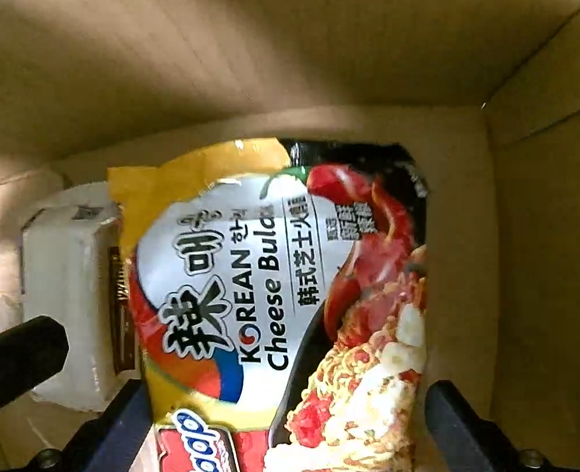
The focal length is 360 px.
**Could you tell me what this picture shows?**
A robot gripper's camera looks down into a brown box holding a colourful food packet with Korean cheese noodle branding and a smaller pale package beside it.

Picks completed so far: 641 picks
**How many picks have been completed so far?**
641 picks

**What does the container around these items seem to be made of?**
Brown cardboard

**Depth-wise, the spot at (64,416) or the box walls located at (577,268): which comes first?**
the box walls located at (577,268)

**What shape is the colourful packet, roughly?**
Roughly rectangular

